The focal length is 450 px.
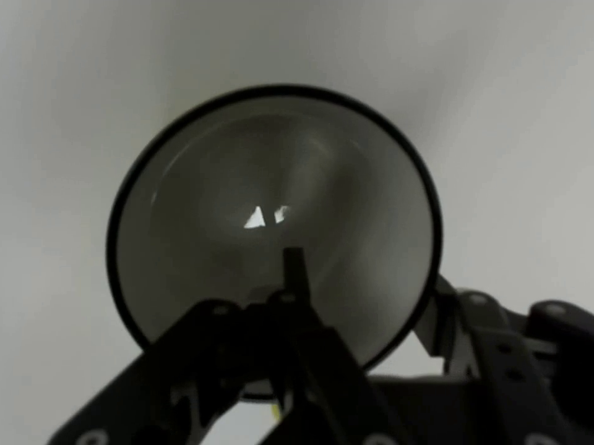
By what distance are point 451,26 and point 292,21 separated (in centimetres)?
6.7

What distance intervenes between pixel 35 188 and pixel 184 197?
66mm

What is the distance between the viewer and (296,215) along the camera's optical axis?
0.658 feet

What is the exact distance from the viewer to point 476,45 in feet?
0.648

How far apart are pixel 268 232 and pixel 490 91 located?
0.380ft

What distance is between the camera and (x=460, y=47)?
19.7 cm

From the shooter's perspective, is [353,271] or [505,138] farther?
[505,138]

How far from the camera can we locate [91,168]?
0.190 metres

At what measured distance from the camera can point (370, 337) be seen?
6.31 inches

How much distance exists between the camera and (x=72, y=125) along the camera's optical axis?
0.603 ft

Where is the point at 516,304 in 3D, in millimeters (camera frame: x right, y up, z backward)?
(114, -43, -243)

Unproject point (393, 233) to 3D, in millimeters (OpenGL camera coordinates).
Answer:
(35, -4, -167)

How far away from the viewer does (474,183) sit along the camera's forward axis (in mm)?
218

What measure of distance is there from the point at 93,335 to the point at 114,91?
0.116m

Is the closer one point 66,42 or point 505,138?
point 66,42

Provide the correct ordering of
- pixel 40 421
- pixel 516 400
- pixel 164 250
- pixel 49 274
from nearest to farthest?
1. pixel 516 400
2. pixel 164 250
3. pixel 49 274
4. pixel 40 421

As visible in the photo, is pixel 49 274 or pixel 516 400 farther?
pixel 49 274

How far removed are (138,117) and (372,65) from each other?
10.1 cm

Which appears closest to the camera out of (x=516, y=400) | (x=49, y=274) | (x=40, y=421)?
(x=516, y=400)

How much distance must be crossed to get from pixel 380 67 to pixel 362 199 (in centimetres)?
5.9

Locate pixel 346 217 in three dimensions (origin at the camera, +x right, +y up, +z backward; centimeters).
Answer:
(2.0, 0.2, -18.9)

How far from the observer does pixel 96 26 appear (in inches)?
6.84

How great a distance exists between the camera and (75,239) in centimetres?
19.9
